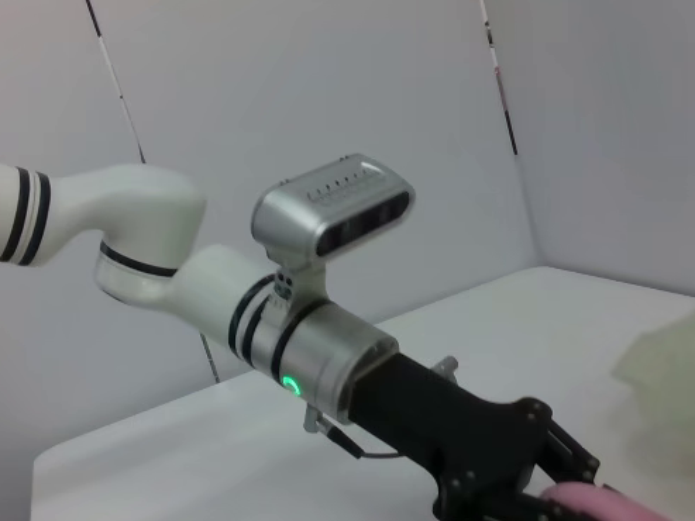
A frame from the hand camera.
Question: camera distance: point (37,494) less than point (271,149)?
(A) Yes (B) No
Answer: A

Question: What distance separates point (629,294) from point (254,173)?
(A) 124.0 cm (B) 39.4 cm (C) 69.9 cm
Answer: B

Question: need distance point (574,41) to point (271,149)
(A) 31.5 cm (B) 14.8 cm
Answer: A

